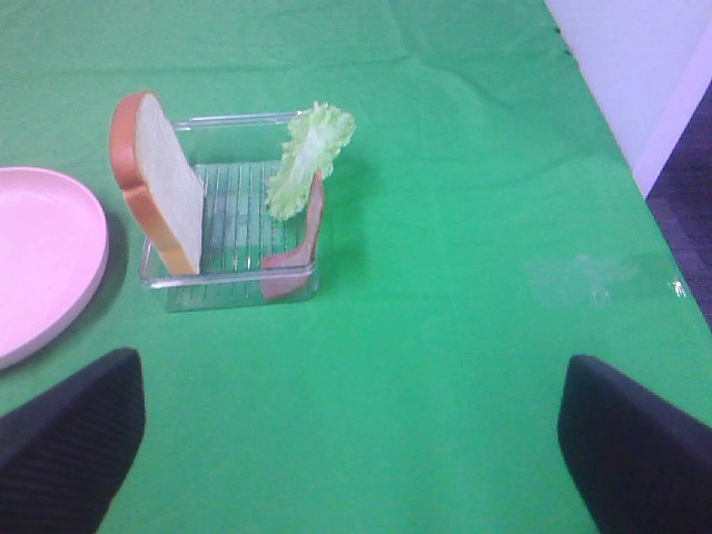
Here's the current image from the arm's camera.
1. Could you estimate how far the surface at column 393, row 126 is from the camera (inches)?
23.5
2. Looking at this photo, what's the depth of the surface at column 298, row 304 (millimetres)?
449
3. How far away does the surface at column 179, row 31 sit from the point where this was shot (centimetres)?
71.8
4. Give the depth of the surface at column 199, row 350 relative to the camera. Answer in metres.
0.422
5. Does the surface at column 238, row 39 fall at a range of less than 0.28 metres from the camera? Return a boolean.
false
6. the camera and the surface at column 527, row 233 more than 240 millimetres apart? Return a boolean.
true
